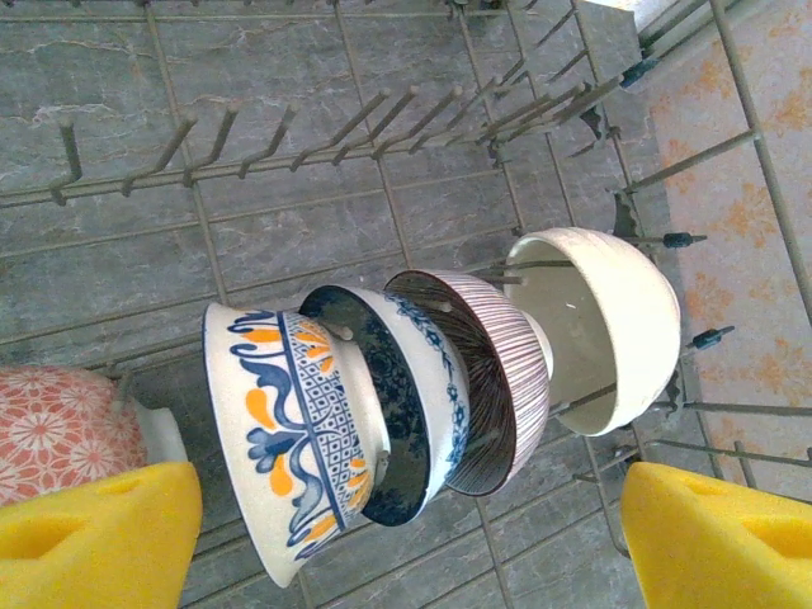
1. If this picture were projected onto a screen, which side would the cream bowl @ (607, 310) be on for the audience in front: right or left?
right
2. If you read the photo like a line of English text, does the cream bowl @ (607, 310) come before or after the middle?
after
